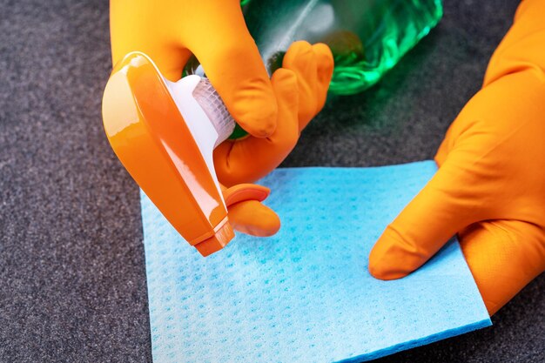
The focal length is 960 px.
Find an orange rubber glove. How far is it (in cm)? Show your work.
Position in the image: (289, 126)
Edges: (232, 184), (329, 50)
Span in the image = √((329 - 232)² + (184 - 50)²) = 165 px
Actual span ≈ 7.5 cm
Distance from the camera = focal length × actual span / span in the image = 960 × 7.5 / 165 = 43.6 cm
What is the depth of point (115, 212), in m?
0.48
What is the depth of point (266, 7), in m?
0.46
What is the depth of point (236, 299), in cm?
43.4
